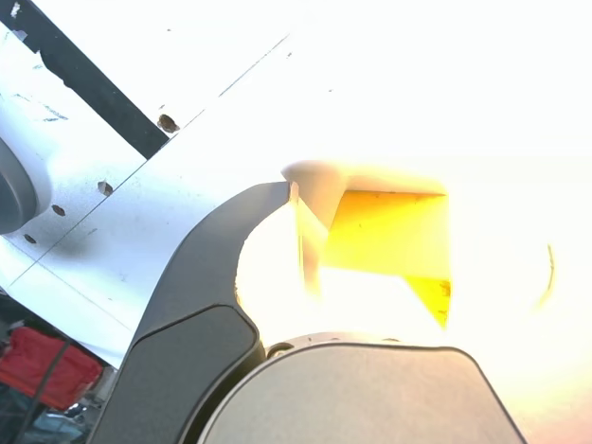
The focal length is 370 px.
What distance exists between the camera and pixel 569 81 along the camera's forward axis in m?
0.097

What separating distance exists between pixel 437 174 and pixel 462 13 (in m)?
0.049

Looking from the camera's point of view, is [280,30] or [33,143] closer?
[280,30]

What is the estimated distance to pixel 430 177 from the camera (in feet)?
0.418

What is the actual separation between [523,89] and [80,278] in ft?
0.935

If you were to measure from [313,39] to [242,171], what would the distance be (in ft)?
0.200

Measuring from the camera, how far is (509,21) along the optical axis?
0.302 feet

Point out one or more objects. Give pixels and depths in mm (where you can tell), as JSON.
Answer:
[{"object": "narrow black strip", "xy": [89, 82], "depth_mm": 146}, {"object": "yellow cube", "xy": [384, 235]}]

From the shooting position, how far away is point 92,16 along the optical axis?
12.6 cm

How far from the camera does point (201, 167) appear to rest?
157mm

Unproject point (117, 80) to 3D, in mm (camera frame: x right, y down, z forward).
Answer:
(-69, -54, 141)

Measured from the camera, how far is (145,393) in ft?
0.205

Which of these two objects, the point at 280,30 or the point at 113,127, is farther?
the point at 113,127

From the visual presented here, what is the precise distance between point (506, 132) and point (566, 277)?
0.067 meters

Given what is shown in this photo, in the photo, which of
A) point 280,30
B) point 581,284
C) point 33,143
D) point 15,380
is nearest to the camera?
point 280,30

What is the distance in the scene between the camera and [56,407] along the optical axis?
1.376 m

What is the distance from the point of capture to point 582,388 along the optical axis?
0.176 metres

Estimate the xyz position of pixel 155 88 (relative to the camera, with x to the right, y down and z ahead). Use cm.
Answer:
(-5.3, -5.0, 13.8)
